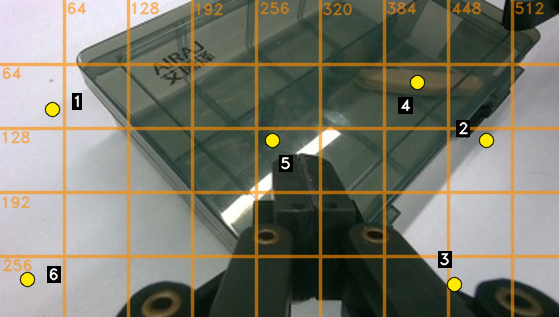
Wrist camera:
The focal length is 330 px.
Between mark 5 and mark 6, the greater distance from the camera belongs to mark 5.
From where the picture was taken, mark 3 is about 15.3 cm away.
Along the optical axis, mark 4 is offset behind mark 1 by 4.1 cm.
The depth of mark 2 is 20.2 cm.
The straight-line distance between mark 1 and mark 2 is 25.1 cm.
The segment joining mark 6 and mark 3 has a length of 18.5 cm.
